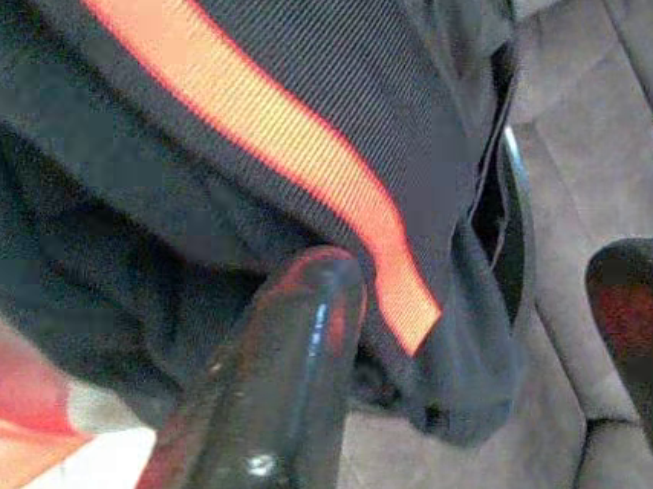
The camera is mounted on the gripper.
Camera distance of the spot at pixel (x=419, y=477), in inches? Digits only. 27.0
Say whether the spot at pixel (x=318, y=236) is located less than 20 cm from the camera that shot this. Yes
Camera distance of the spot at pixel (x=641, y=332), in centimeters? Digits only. 8.6
